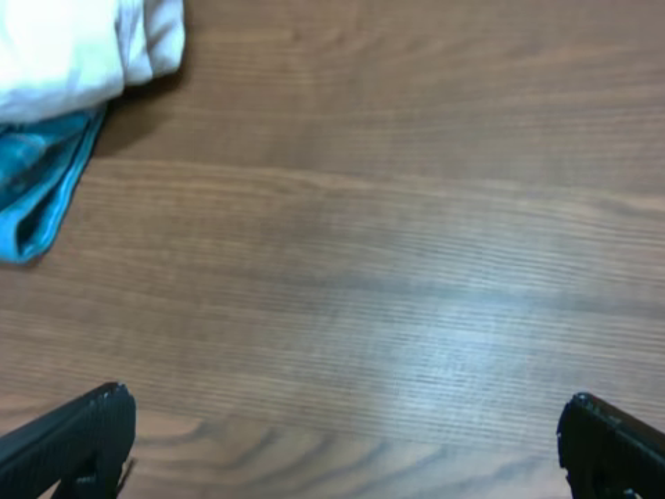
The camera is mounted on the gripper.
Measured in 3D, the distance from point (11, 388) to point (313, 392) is 17.7 cm.
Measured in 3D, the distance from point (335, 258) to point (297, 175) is 6.5 cm.
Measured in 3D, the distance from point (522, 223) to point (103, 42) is 26.5 cm.
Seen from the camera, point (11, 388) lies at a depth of 26.7 cm.
